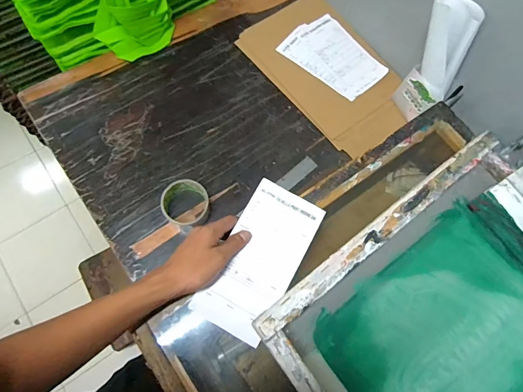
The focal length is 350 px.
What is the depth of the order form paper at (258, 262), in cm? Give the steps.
Opposite edges: (294, 194), (221, 328)
Physical size: about 21.5 cm
Size in pixels = sqrt((294 - 221)^2 + (328 - 194)^2) = 153 px
Depth = focal length * physical size / size in pixels = 350 * 21.5 / 153 = 49.2 cm
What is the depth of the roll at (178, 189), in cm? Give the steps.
Opposite edges: (181, 179), (181, 229)
Physical size: about 9.3 cm
Size in pixels = 229 - 179 = 50 px
Depth = focal length * physical size / size in pixels = 350 * 9.3 / 50 = 65.1 cm
